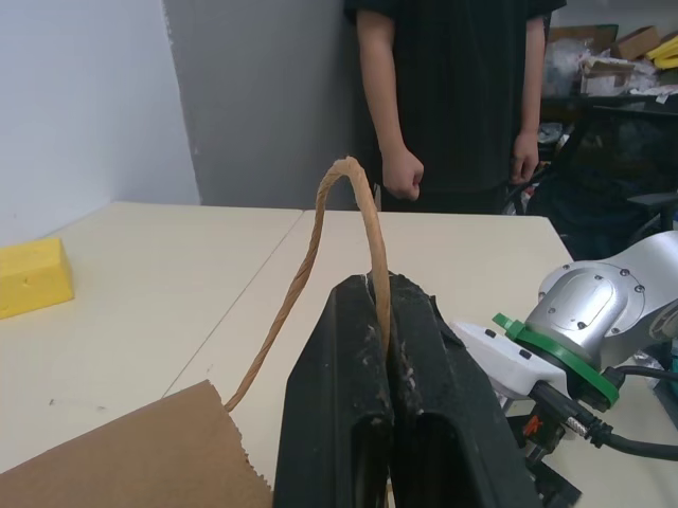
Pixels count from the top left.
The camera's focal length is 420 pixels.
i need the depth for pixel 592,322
Looks like 9.5 inches.

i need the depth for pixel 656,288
Looks like 9.6 inches.

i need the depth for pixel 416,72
Looks like 33.4 inches.

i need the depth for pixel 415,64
Looks like 33.2 inches.

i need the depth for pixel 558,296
Looks like 10.3 inches.

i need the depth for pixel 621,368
Looks like 11.0 inches.

